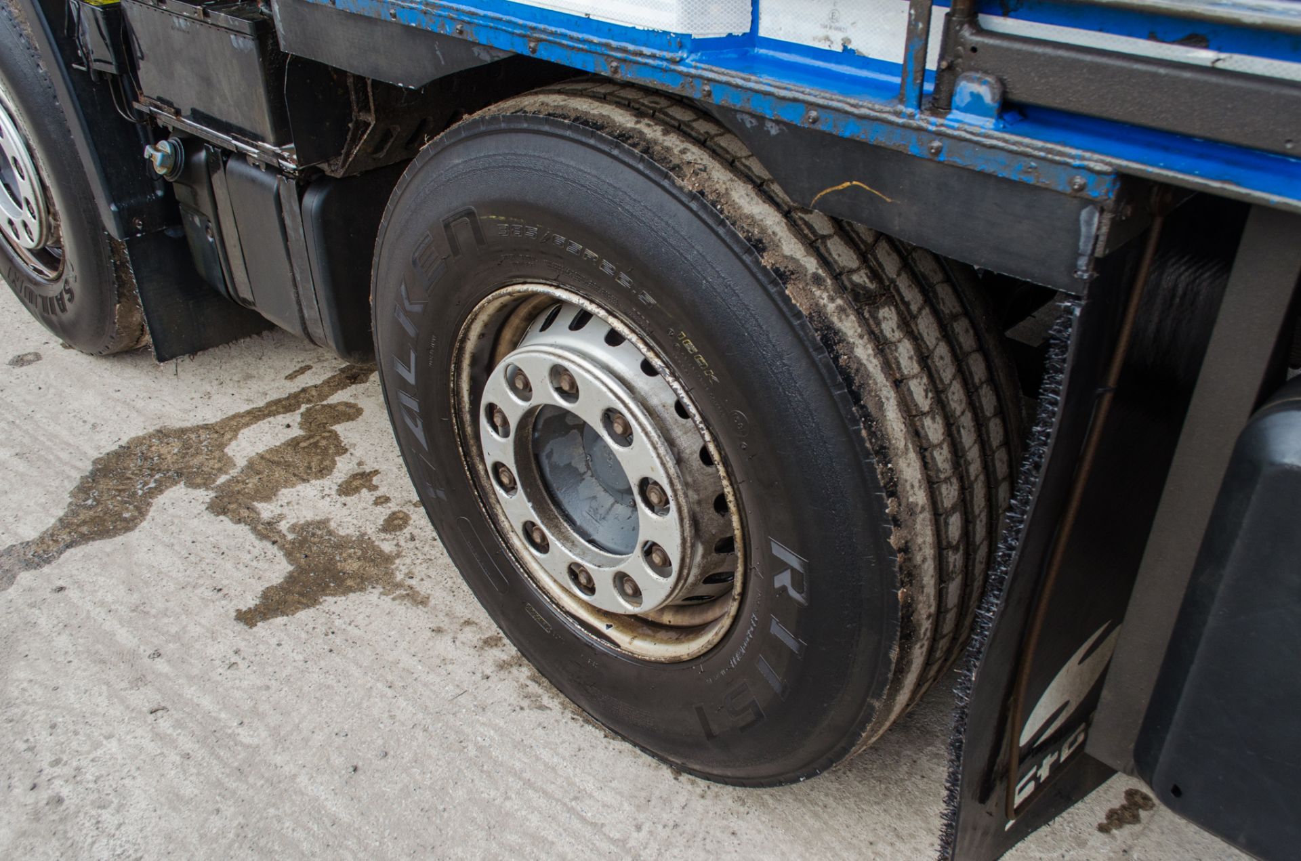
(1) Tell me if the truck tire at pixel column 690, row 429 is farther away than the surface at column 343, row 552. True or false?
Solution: False.
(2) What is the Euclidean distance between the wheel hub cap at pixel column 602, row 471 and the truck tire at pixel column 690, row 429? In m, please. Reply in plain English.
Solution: A string stretched from the wheel hub cap at pixel column 602, row 471 to the truck tire at pixel column 690, row 429 would measure 0.31m.
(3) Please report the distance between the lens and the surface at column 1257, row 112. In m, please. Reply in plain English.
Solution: Looking through the camera, the surface at column 1257, row 112 is about 1.24m away.
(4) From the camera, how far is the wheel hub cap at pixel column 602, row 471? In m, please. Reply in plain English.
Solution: The z-distance from the camera to the wheel hub cap at pixel column 602, row 471 is 2.15m.
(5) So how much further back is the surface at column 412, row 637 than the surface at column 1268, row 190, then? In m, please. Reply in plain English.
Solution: The surface at column 412, row 637 is farther from the camera than the surface at column 1268, row 190 by 1.28m.
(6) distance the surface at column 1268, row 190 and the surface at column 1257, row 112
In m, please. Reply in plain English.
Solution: A straight line from the surface at column 1268, row 190 to the surface at column 1257, row 112 would be 0.07m long.
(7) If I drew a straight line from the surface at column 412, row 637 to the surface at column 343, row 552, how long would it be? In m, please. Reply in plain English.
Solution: A straight line from the surface at column 412, row 637 to the surface at column 343, row 552 would be 0.32m long.
